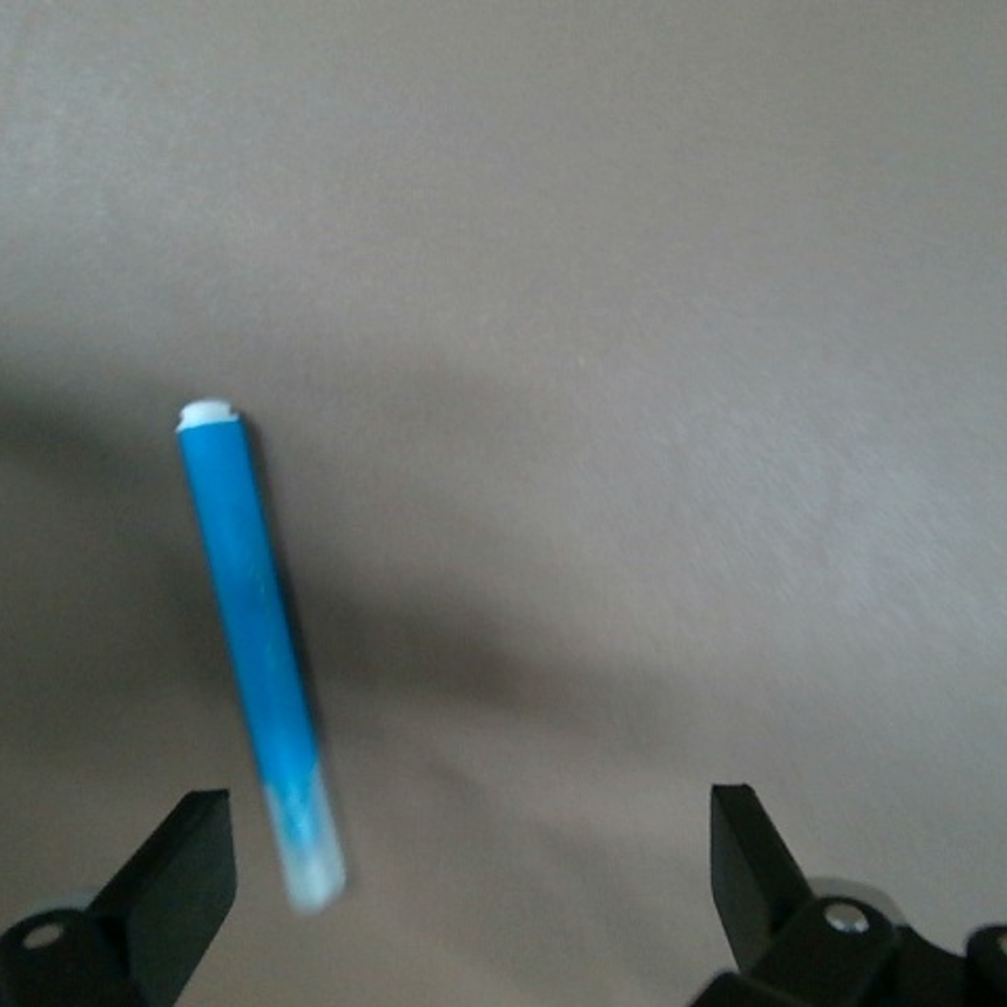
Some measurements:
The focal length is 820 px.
Q1. How long is the blue pen at pixel (265,653) in reality?
A1. Roughly 134 mm at its longest.

Q2. I need the width of the blue pen at pixel (265,653).
A2. Somewhere near 17 mm.

Q3. How far is the blue pen at pixel (265,653) from where the picture was taken?
A3. Its depth is about 202 mm.

